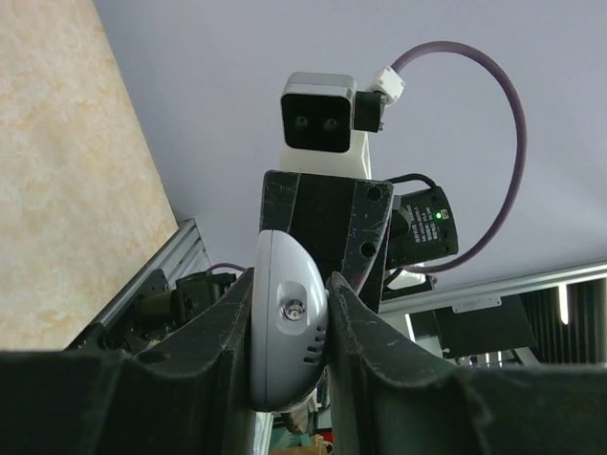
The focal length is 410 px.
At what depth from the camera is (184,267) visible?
2.570ft

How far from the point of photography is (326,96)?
232 mm

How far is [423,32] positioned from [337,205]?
61.6 centimetres

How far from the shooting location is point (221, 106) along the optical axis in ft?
2.585

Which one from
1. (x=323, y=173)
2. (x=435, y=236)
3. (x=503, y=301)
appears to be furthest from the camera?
(x=503, y=301)

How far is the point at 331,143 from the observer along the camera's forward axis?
25.5 cm

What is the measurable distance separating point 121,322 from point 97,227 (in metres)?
0.135

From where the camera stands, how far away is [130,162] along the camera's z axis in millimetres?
681

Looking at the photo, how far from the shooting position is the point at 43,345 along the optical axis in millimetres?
423

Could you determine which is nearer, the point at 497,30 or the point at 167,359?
the point at 167,359

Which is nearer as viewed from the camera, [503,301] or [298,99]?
[298,99]

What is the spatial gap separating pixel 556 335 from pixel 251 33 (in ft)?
13.679

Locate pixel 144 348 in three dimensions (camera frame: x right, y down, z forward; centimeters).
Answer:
(-22.6, 17.2, 57.9)

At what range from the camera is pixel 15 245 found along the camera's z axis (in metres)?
0.415

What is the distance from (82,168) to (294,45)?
1.390 feet

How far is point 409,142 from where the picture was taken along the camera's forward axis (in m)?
0.792

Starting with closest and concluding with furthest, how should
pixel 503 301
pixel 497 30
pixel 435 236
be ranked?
pixel 435 236
pixel 497 30
pixel 503 301

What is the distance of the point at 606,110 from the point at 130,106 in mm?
854

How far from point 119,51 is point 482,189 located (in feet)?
2.397

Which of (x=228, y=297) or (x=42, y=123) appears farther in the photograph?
(x=42, y=123)

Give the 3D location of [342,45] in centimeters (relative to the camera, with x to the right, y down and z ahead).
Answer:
(6.9, -32.5, 73.7)

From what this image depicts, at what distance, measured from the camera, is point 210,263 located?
0.916m

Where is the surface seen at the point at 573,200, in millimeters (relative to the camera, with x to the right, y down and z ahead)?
(527, -53, 817)
